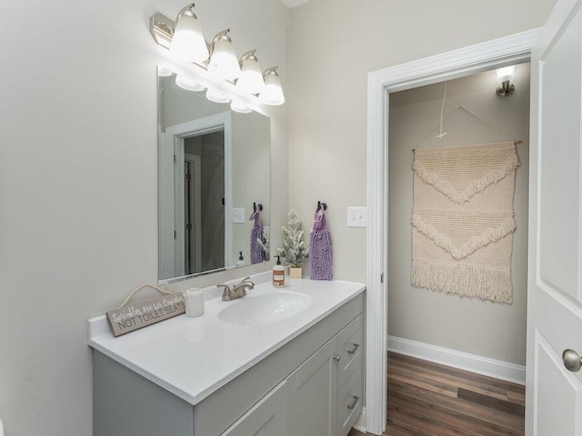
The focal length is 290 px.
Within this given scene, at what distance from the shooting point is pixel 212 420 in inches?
29.4

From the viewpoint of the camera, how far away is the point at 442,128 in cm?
233

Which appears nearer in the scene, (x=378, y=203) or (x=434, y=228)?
(x=378, y=203)

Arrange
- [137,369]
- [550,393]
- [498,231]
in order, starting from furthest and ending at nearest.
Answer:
1. [498,231]
2. [550,393]
3. [137,369]

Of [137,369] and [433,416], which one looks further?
[433,416]

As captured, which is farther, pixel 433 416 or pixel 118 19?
pixel 433 416

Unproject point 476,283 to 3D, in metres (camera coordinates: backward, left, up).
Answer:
(-2.22, -1.43, -0.51)

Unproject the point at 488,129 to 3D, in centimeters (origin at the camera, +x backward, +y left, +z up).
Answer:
(-215, -148, 66)

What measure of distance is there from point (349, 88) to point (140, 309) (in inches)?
61.6

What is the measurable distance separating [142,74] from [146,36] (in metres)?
0.16

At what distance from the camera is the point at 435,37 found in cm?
149

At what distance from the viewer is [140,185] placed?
1159 mm

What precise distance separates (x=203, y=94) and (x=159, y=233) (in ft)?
2.26

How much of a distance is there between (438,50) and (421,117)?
1.01 m

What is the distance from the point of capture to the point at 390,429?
5.54 ft

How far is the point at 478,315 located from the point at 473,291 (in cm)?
18

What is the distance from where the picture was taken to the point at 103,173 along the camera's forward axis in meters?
1.05

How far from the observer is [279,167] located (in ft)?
6.28

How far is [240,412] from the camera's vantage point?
83 centimetres

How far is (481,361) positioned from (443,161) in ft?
5.15

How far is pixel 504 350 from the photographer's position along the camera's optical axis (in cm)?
213

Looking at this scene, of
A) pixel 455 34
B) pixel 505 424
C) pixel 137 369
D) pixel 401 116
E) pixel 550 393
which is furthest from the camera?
pixel 401 116

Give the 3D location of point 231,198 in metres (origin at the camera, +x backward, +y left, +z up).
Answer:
(-1.59, 0.32, 0.11)
